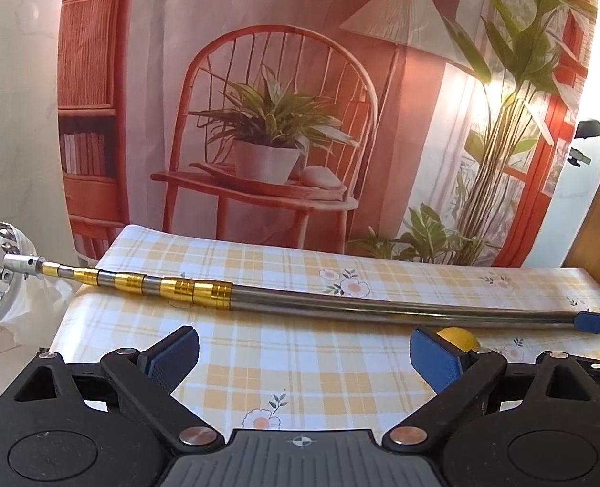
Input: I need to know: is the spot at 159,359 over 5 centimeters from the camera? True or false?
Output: true
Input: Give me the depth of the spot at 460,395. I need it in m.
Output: Looks like 0.07 meters.
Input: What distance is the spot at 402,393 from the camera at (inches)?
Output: Approximately 13 inches.
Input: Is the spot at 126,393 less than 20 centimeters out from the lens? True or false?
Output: true
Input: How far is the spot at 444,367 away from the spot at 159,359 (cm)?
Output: About 9 centimeters apart.
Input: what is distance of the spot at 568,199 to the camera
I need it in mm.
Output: Looks like 1067 millimeters.
